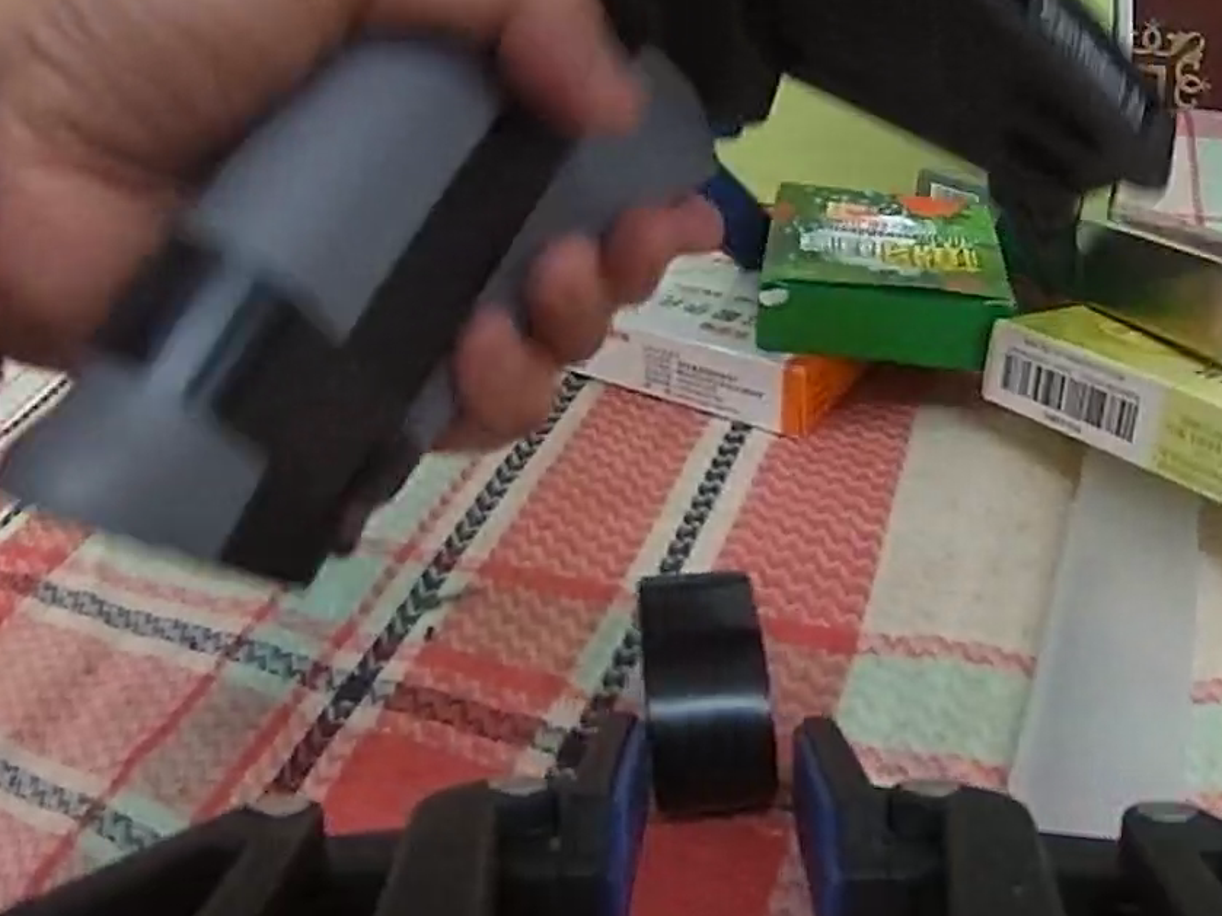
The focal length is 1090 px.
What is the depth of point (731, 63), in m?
0.171
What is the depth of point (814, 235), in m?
0.268
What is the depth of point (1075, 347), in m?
0.220
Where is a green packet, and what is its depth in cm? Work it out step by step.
Pixel: (868, 271)
Edge pixels: (763, 265), (1009, 287)
Size in the image = sqrt((1009 - 763)^2 + (287 - 265)^2) = 247 px
Real size: about 5.9 cm
Distance from the camera = focal length * real size / size in the image = 1090 * 5.9 / 247 = 26.0 cm
